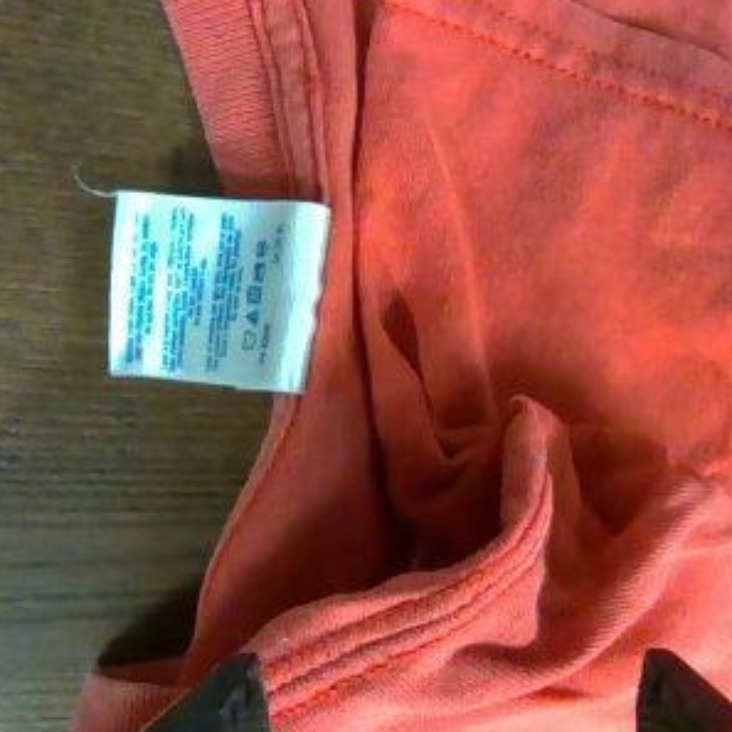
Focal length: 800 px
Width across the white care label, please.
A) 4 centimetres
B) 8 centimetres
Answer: A) 4 centimetres
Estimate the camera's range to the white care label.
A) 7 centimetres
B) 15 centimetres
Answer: B) 15 centimetres
